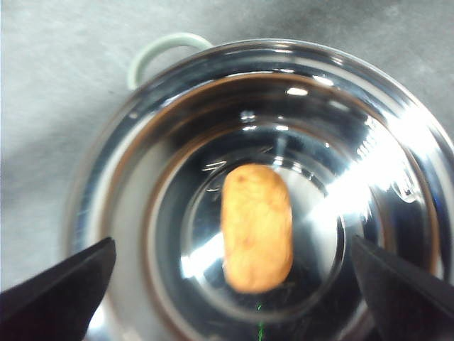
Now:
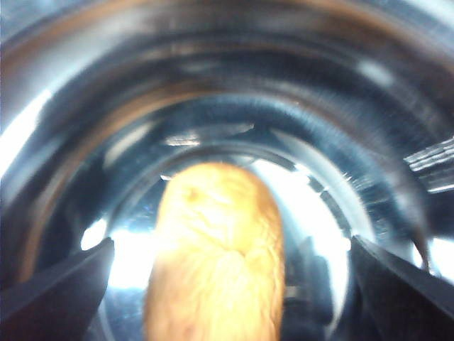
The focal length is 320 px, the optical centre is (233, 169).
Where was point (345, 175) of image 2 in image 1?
[325, 168]
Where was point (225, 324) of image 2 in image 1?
[263, 235]
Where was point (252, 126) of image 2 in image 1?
[271, 147]
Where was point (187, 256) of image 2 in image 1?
[242, 206]
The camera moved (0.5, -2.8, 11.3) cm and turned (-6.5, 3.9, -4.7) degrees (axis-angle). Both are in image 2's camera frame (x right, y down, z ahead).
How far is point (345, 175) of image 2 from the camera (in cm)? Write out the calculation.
Same point in image 1: (325, 168)
Lens distortion: small
With the camera's turn undone = (325, 168) rotated by (6.5, -3.9, 4.7) degrees = (304, 138)
Shift in x = 304 - 345 = -41 px
Pixels from centre = 304 - 233 = 71 px
Depth = (focal length · move right - pixels from centre · move ahead) / shift = (320 · 0.5 - 71 · 11.3) / (-41) = (160 - 802.3) / (-41) = -642.3 / (-41) = 15.7 cm
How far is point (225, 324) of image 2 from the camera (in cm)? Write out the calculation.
Same point in image 1: (263, 235)
Lens distortion: small
With the camera's turn undone = (263, 235) rotated by (6.5, -3.9, 4.7) degrees = (237, 199)
Shift in y = 199 - 324 = -125 px
Pixels from centre = 199 - 169 = 30 px
Depth = (focal length · move down - pixels from centre · move ahead) / shift = (320 · (-2.8) - 30 · 11.3) / (-125) = (-896 - 339) / (-125) = -1235 / (-125) = 9.9 cm
